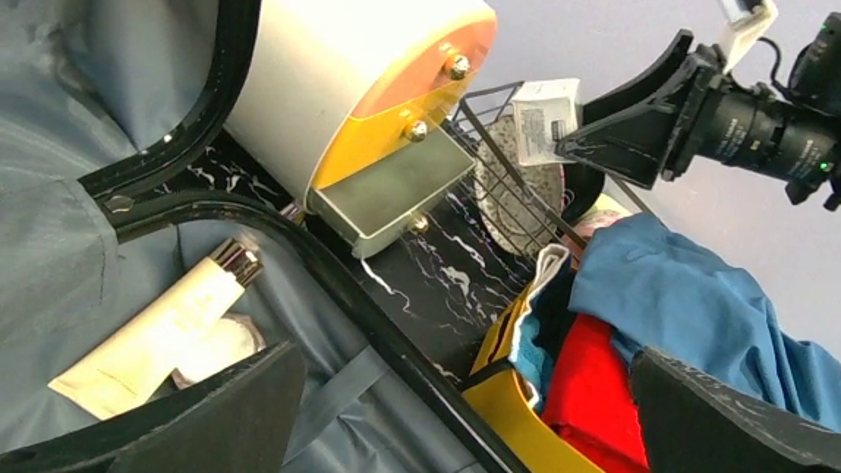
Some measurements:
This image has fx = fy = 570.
The horizontal direction the cream tube at (119, 375) must move in the image to reach the blue garment at (665, 293) is right.
Carrying the cream tube at (119, 375) to the small white barcoded box at (548, 110) means a horizontal move to the right in the frame.
In this shot, the vertical image direction of the blue garment at (665, 293) with respect to the small white barcoded box at (548, 110) is down.
